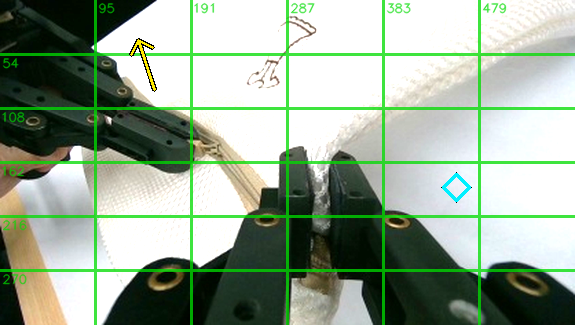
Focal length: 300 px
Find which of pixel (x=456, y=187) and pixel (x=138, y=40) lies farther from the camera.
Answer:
Pixel (x=138, y=40)
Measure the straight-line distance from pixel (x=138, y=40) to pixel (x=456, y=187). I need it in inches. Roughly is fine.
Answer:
19 inches
